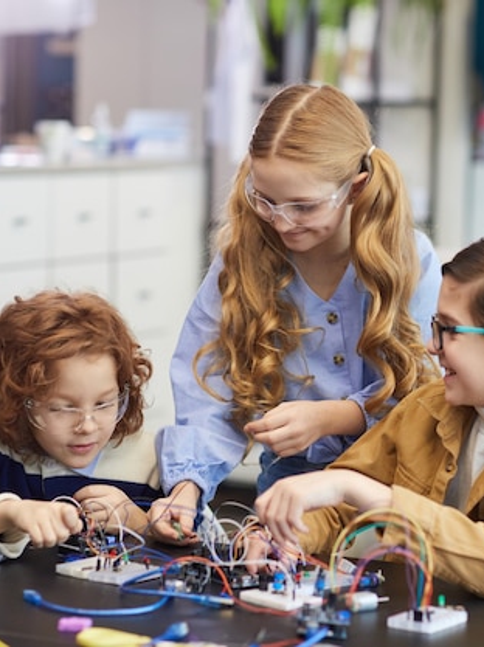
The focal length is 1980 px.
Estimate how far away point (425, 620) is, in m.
2.086
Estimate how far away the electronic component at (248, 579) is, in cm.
221.1
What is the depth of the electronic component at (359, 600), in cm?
214.5
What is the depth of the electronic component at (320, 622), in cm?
205.2
